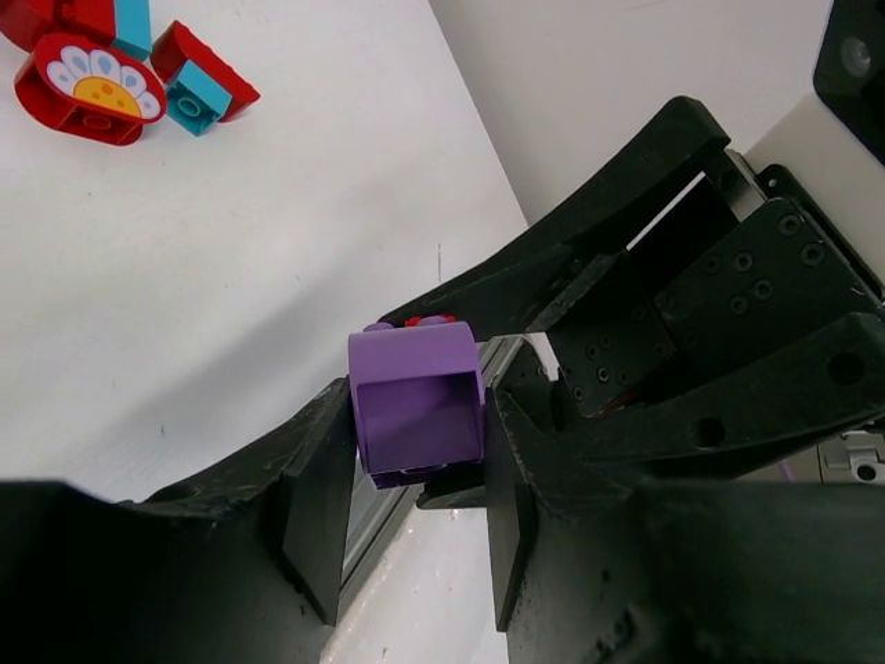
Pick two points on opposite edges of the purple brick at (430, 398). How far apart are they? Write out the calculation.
True size ≈ 3.2 cm
Endpoints: (354, 409), (484, 391)
Size in the image = √((484 - 354)² + (409 - 391)²) = 131 px
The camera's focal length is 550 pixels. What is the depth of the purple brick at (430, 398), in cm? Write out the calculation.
Distance = focal length × true size / size in the image = 550 × 3.2 / 131 = 13.4 cm
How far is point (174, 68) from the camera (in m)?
0.328
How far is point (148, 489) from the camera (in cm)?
28.8
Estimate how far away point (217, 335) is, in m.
0.338
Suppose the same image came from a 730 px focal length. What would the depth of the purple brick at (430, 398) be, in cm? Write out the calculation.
Distance = focal length × true size / size in the image = 730 × 3.2 / 131 = 17.8 cm
